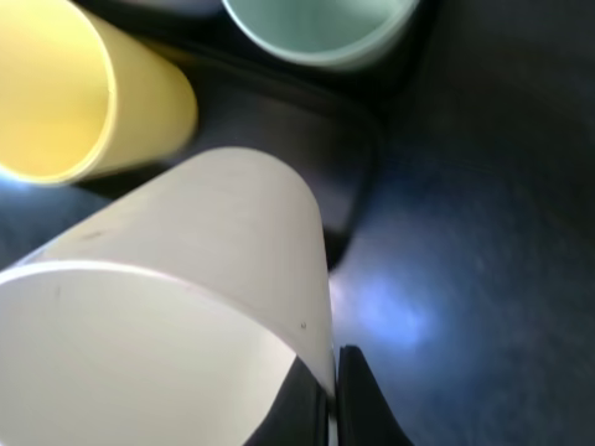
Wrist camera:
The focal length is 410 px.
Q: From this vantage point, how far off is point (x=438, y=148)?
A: about 8.1 in
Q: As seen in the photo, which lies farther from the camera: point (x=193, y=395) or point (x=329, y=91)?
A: point (x=329, y=91)
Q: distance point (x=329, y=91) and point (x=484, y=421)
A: about 8.3 in
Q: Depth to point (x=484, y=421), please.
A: about 9.0 in
